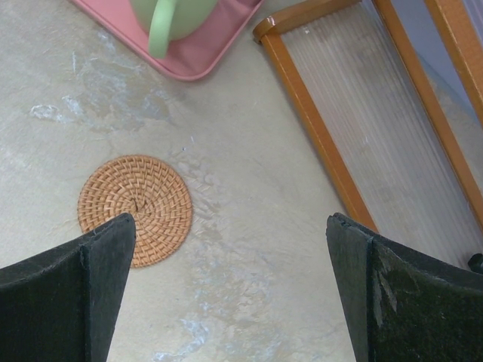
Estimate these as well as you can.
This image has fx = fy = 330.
Side of the gripper the pink tray located at <195, 52> is on (as seen in the image): left
The woven coaster located at <135, 185> is, relative to the gripper in this image, on the left.
On the horizontal axis of the image, the green cup is positioned relative to the gripper on the left.
The woven coaster located at <135, 185> is the target; the vertical direction the green cup needs to travel in the image is down.
For the pink tray located at <195, 52> versus the woven coaster located at <135, 185> in the camera frame, the vertical direction is up.
